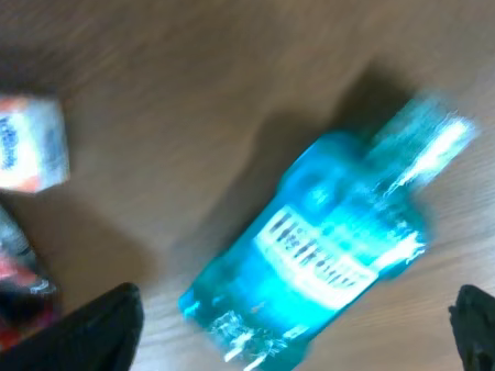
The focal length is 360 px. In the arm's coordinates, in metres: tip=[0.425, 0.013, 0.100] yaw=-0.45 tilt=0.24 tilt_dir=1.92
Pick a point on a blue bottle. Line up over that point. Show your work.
Blue bottle: at (334, 238)
Spot straight below the gripper: (324, 208)
Offset right in the image ~ 0.005 m
Offset up in the image ~ -0.014 m
Image right, in the arm's axes = (cos(yaw), sin(yaw)) = (cos(-0.45), sin(-0.45)) = (0.900, -0.435)
Image up, in the arm's axes = (-sin(yaw), cos(yaw)) = (0.435, 0.900)
Move = offset right * image right + offset up * image up = 0.005 * (0.900, -0.435) + (-0.014) * (0.435, 0.900) = (-0.002, -0.015) m
New position = tip + move = (0.425, 0.013) + (-0.002, -0.015) = (0.423, -0.002) m
Distance to move = sqrt((-0.002)**2 + (-0.015)**2) = 0.015 m
Lined up before the move (within 0.02 m)? 0.015 < 0.02, so yes
